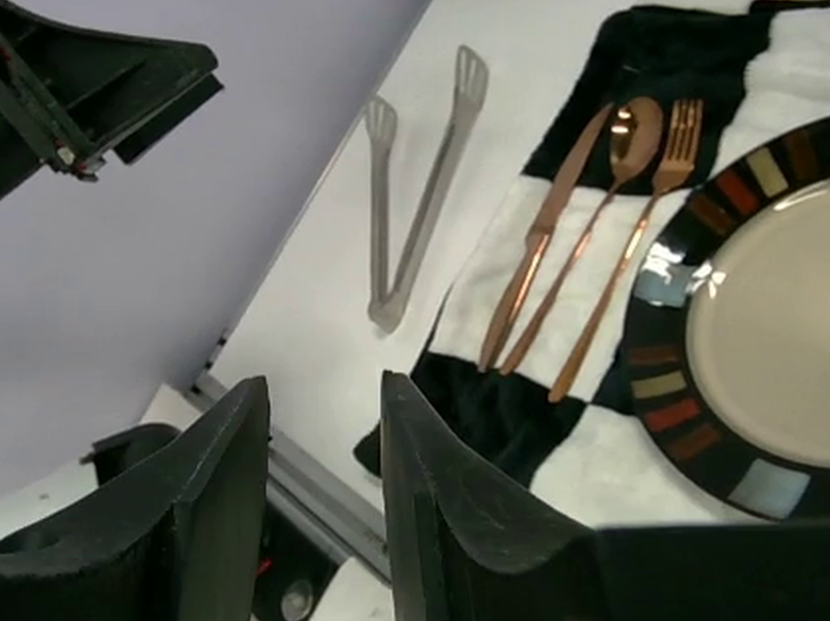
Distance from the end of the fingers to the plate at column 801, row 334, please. around 32.9 centimetres
